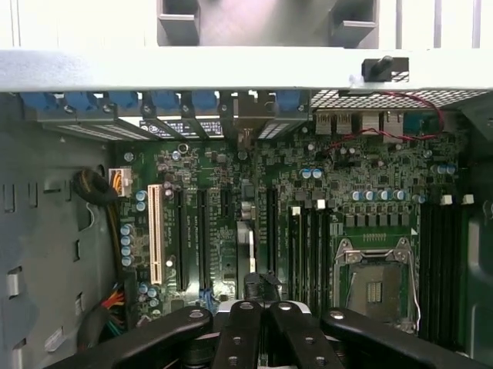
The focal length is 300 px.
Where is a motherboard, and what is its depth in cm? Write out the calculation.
Location: (316, 209)
Edges: (120, 223), (421, 228)
Span in pixels = sqrt((421 - 120)^2 + (228 - 223)^2) = 301 px
Real span ≈ 27.5 cm
Distance = focal length * real span / span in pixels = 300 * 27.5 / 301 = 27.4 cm
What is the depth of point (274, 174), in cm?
27.3
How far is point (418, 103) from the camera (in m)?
0.224
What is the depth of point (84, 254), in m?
0.221
